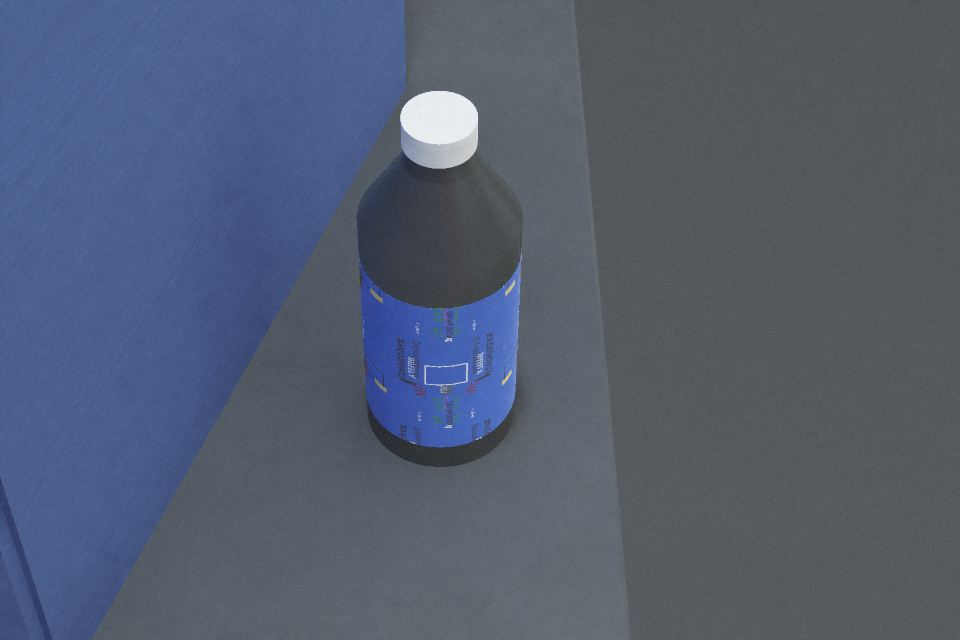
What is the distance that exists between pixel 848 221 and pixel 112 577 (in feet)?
4.628

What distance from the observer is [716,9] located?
227.1cm

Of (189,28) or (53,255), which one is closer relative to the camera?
(53,255)

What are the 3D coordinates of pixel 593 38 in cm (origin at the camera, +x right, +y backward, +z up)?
(13.9, -223.2, 34.5)

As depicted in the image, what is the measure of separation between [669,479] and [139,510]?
1.086m

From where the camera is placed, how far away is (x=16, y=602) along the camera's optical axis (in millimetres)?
687

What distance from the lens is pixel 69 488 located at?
0.695 m

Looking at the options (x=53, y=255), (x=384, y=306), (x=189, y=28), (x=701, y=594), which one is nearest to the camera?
(x=53, y=255)

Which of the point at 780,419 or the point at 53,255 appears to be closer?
the point at 53,255

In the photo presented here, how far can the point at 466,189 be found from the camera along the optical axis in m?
0.713

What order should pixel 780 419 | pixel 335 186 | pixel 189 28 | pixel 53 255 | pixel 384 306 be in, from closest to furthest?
pixel 53 255 < pixel 189 28 < pixel 384 306 < pixel 335 186 < pixel 780 419

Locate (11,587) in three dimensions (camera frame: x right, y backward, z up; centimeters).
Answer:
(-17.5, -67.9, -10.0)

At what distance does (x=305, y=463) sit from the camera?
0.819m

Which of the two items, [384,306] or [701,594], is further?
[701,594]

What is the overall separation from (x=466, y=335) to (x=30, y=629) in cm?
20.9

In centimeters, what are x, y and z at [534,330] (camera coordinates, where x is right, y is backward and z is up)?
(2.6, -87.2, -0.5)

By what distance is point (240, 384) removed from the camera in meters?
0.848

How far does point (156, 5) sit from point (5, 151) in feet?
0.340

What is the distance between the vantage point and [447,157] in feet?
2.290

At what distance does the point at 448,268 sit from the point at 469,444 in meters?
0.118

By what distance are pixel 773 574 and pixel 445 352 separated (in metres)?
1.044

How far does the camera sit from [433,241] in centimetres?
71.7

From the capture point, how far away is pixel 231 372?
836 mm
